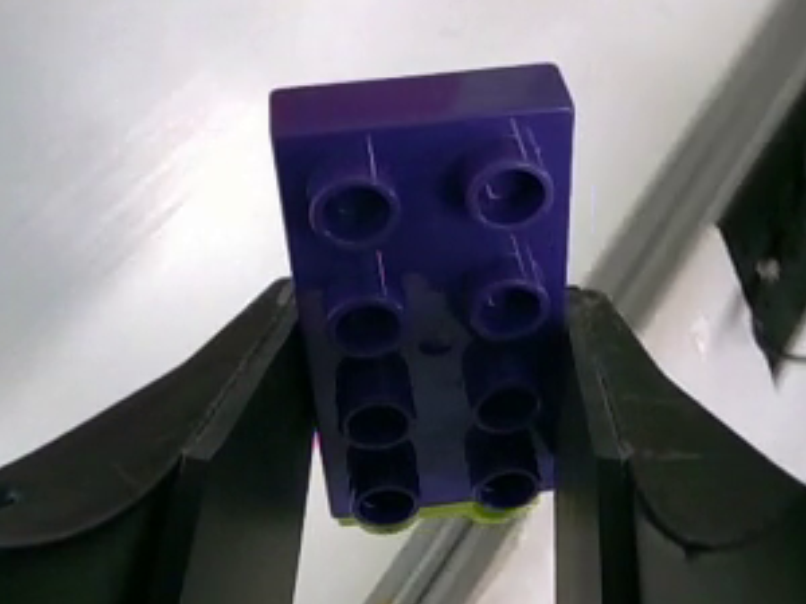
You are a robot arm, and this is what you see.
Is the purple brick's width under 5 centimeters? yes
Checking: how far is the purple brick from my camera right now? Tell me briefly. 11.2 centimeters, roughly.
